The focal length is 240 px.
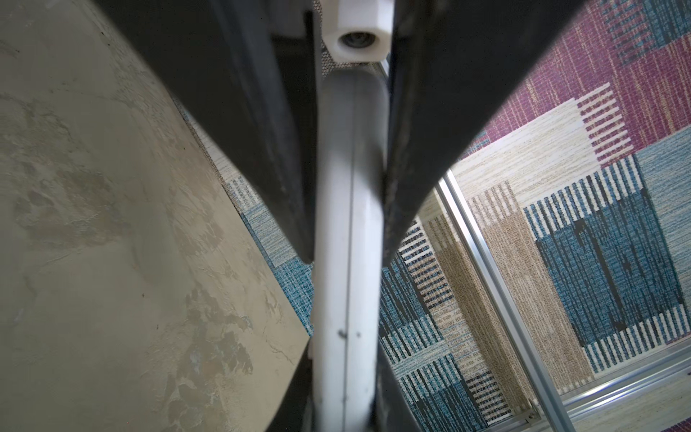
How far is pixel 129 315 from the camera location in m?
0.22

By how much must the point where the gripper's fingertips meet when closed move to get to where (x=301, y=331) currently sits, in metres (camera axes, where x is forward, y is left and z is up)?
(0.397, 0.080, -0.173)

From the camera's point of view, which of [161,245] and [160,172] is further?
[160,172]

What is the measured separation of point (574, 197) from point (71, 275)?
29.21 inches

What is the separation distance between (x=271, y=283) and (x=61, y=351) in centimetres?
30.9

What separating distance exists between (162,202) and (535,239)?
66.3 centimetres

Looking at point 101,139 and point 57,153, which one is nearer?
point 57,153

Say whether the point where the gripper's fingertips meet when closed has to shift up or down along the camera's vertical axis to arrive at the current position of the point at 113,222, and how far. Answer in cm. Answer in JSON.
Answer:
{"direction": "up", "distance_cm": 4.2}

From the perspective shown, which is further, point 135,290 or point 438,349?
point 438,349

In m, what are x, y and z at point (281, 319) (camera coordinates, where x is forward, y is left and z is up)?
(0.441, 0.109, -0.181)

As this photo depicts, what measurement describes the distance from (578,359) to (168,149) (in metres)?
0.90

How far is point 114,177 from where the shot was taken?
0.27 m

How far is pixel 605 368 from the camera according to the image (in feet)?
1.76

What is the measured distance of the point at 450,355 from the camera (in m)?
0.56

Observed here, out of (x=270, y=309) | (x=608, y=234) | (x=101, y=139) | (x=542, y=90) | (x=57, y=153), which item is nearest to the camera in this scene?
(x=57, y=153)

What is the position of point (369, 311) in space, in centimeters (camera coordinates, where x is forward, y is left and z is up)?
(5.6, -0.6, -2.1)

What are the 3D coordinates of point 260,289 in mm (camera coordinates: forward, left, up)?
(428, 142, -126)

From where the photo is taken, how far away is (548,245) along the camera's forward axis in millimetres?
503

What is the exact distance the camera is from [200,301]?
0.974ft

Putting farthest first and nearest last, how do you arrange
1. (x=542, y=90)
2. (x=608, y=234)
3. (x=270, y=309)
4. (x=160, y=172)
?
(x=608, y=234), (x=542, y=90), (x=270, y=309), (x=160, y=172)

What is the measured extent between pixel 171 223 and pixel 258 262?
7.01 inches

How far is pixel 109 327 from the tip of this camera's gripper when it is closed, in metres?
0.22

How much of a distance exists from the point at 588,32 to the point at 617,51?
6.1cm

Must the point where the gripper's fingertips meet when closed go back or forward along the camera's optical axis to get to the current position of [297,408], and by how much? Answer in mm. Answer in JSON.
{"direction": "back", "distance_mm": 33}

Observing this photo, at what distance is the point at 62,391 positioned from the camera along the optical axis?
0.16 meters

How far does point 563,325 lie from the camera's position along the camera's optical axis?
0.53 meters

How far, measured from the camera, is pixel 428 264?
1.744 feet
